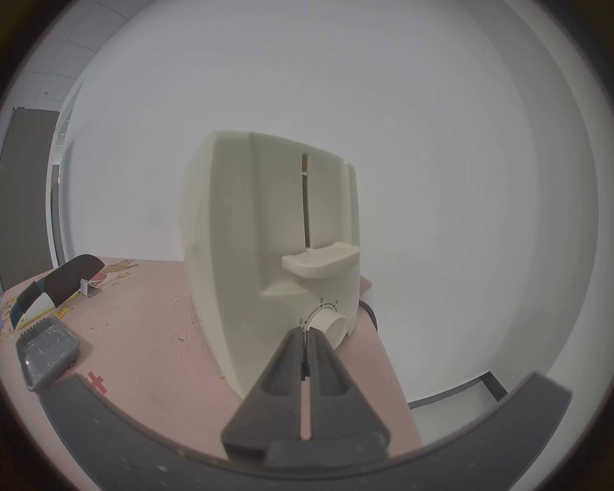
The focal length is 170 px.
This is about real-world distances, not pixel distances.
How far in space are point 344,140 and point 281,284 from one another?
0.34 metres

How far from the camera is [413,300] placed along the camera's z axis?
0.36 metres

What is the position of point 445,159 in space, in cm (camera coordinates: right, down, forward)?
(32.7, -20.1, 28.9)

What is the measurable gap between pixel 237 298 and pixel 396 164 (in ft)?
1.26

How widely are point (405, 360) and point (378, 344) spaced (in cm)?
38.5

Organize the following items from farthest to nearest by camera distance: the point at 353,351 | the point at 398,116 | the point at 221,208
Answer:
the point at 398,116, the point at 353,351, the point at 221,208

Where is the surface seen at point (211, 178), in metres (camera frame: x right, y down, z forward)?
(-0.041, -0.029, 0.063)

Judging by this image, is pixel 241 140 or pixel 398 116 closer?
pixel 241 140

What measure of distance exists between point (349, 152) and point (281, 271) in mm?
325

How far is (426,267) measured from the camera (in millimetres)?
348

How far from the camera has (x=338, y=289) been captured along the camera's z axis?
0.12 metres

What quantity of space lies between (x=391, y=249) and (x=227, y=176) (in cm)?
36.6

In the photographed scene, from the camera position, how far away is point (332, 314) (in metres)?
0.10

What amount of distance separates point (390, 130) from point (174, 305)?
51.5cm

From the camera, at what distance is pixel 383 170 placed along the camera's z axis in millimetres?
315

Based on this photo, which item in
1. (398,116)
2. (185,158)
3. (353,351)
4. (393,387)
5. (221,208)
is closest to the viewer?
(221,208)

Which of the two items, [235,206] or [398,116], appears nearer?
[235,206]

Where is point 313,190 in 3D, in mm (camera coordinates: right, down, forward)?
(4, -34, 102)

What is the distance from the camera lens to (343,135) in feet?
1.02

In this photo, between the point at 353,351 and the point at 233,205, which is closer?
the point at 233,205

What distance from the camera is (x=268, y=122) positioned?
12.42 inches

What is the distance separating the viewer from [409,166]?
1.006 ft

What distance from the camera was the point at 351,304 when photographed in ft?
0.44
